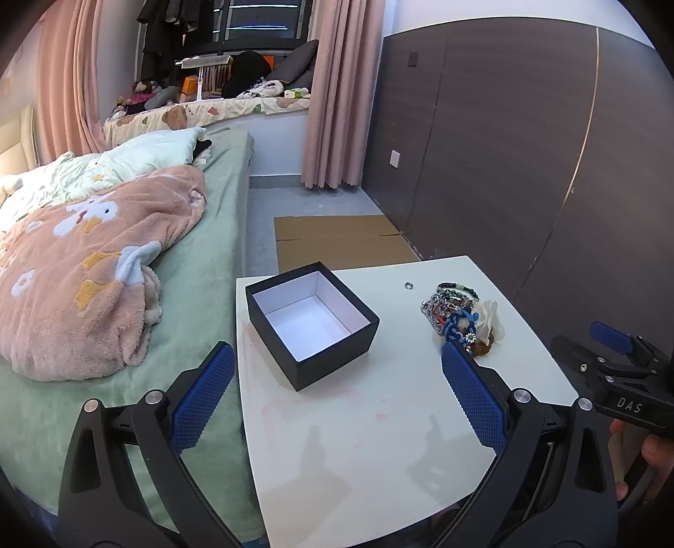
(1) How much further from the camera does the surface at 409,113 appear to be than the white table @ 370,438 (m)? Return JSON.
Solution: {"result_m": 0.96}
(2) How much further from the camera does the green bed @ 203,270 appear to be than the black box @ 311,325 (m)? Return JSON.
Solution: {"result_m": 0.06}
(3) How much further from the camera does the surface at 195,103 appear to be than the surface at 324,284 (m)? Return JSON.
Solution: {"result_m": 0.89}
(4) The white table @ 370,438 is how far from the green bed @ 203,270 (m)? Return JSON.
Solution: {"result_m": 0.34}
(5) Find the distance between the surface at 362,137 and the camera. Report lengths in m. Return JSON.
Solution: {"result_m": 1.58}
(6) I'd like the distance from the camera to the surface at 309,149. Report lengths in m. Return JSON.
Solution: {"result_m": 1.52}
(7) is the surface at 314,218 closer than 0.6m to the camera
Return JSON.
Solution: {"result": false}
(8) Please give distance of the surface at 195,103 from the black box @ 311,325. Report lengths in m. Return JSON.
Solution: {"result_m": 1.71}
